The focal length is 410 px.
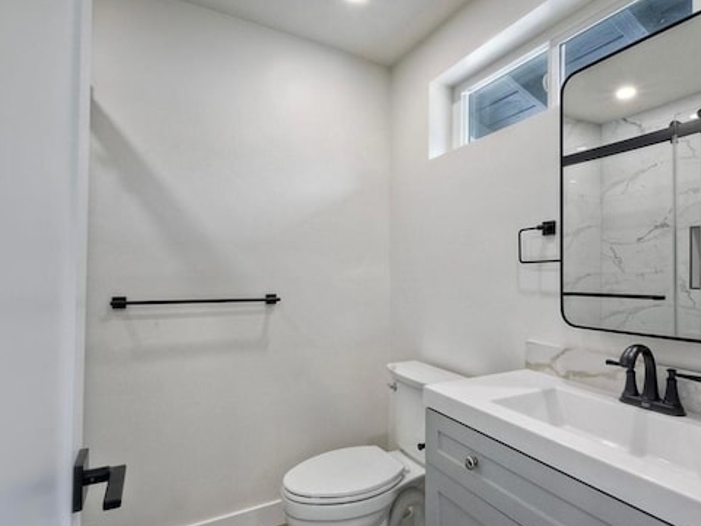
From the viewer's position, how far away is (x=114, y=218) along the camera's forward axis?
184 centimetres

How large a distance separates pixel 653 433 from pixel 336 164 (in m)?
1.84

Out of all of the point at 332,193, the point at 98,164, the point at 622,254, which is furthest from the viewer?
the point at 332,193

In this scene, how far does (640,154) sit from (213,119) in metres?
1.76

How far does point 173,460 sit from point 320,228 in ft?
4.20

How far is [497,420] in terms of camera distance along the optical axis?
3.30ft

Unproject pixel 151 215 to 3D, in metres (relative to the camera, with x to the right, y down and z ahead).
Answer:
(-0.86, -0.21, 1.90)

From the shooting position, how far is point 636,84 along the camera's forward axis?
117 centimetres

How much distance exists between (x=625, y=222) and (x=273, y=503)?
1.98 m

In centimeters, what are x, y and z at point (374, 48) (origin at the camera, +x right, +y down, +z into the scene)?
(14, -116, 226)

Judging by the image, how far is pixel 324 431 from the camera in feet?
7.17

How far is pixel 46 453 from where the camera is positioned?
0.49m

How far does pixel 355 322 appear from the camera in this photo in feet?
7.55

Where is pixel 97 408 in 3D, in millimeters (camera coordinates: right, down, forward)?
(-1023, 596, 1779)

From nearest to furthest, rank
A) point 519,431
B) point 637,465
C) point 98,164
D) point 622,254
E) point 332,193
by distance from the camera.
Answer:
1. point 637,465
2. point 519,431
3. point 622,254
4. point 98,164
5. point 332,193

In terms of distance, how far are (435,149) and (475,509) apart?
162 centimetres

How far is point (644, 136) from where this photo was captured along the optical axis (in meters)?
1.15

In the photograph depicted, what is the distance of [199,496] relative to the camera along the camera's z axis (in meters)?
1.93

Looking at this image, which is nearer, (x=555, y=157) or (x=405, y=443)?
(x=555, y=157)

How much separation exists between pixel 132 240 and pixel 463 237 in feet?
4.75

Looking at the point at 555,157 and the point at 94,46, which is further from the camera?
the point at 94,46

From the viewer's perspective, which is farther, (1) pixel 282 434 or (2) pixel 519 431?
(1) pixel 282 434

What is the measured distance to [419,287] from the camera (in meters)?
2.14
